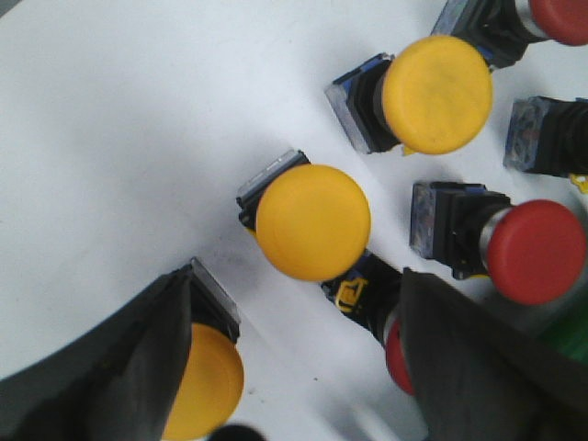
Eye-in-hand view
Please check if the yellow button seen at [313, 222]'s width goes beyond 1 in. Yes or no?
yes
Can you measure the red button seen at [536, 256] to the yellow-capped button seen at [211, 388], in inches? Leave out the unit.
4.8
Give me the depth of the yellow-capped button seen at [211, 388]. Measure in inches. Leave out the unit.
5.7
